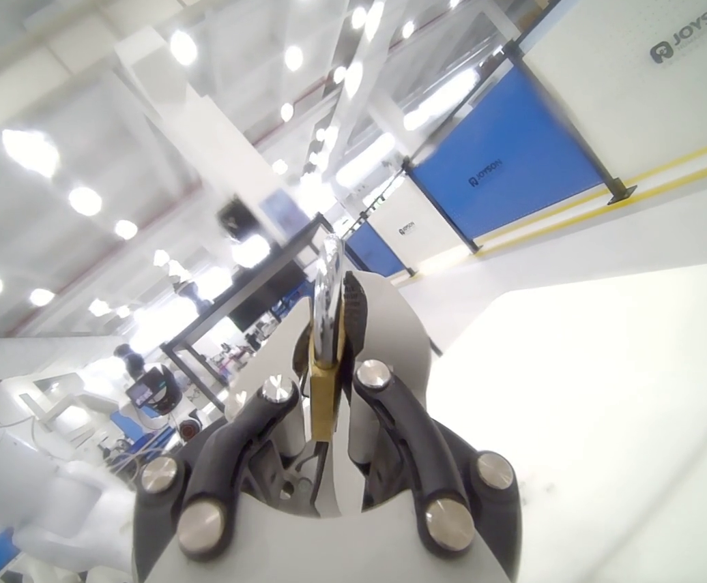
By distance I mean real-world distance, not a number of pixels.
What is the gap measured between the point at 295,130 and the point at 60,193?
3.494m

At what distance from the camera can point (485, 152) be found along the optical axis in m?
2.516

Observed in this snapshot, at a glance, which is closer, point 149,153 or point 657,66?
point 657,66

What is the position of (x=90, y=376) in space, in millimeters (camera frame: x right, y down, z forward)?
(-4232, 1368, 4921)

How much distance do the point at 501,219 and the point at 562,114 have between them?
3.320 ft

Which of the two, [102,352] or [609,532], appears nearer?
[609,532]

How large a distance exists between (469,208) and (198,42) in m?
3.233

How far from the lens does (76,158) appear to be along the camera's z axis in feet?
10.982

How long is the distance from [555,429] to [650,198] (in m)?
2.034

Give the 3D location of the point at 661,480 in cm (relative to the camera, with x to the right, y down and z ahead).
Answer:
(23.8, 14.5, 23.8)

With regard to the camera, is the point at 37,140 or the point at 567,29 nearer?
the point at 567,29

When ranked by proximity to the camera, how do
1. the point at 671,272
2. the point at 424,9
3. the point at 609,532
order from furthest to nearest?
the point at 424,9 > the point at 671,272 > the point at 609,532

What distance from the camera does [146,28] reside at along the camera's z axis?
2526 mm

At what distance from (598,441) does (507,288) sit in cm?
208.2

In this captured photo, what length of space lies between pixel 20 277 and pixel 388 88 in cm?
629.2

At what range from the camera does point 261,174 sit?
3.449 m

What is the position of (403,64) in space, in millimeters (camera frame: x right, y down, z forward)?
(847, -3819, 5569)

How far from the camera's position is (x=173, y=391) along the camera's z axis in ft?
6.970

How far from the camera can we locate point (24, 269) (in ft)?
12.733

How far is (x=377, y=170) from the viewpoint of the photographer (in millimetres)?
6119

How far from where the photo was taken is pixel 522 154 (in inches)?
91.76

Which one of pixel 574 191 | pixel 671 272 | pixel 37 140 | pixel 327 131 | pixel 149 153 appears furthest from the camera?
pixel 327 131

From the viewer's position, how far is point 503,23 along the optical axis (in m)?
5.237
